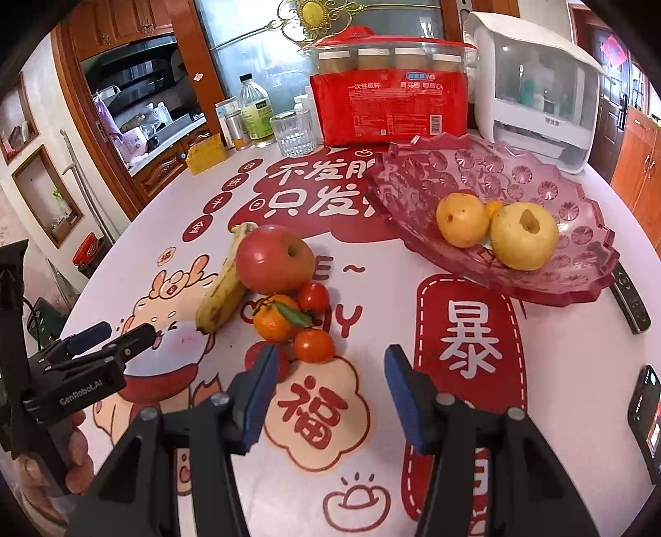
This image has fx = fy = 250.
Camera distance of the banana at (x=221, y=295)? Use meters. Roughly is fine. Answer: 0.22m.
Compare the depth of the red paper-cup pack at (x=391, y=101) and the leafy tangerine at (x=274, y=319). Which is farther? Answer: The red paper-cup pack.
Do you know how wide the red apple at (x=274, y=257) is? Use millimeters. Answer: 71mm.
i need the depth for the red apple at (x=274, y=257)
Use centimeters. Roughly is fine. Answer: 20cm.
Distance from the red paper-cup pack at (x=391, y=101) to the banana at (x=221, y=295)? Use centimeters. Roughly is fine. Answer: 41cm.
